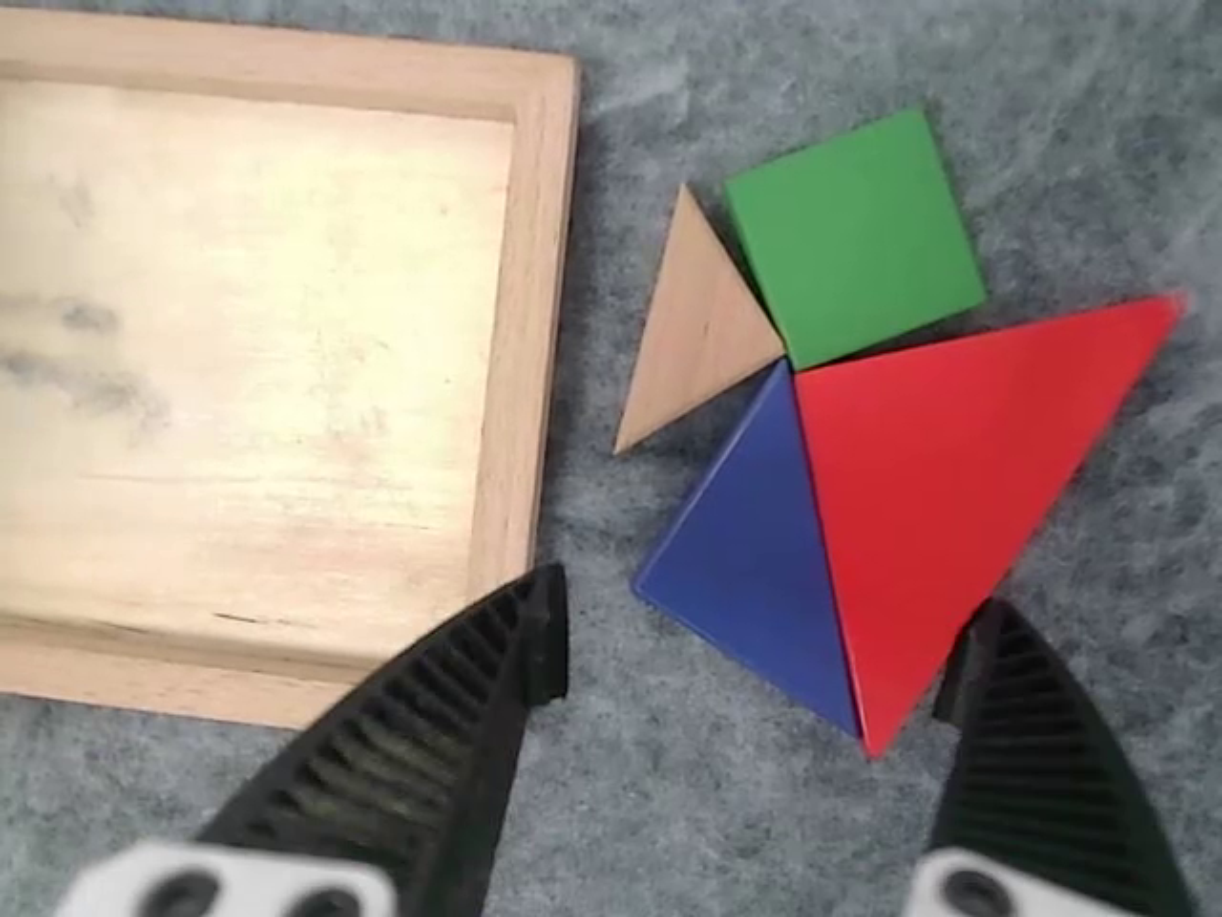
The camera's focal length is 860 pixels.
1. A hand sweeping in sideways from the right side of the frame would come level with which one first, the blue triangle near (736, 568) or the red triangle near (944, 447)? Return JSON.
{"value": "the red triangle"}
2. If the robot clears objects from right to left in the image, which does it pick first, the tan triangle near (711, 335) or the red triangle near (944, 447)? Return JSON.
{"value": "the red triangle"}
